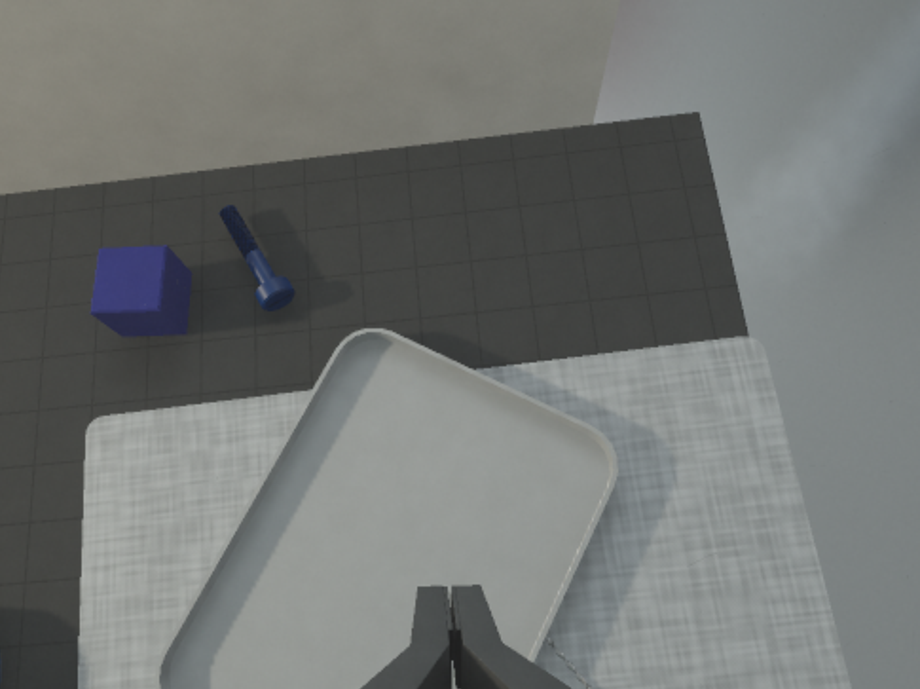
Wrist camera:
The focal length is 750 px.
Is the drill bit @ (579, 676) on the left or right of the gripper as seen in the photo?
right
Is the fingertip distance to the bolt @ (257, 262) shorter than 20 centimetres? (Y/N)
N
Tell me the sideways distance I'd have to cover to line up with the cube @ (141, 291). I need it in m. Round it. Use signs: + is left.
0.16
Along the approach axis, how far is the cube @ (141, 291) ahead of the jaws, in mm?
295
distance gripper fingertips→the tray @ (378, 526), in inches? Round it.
10
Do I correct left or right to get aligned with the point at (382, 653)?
left
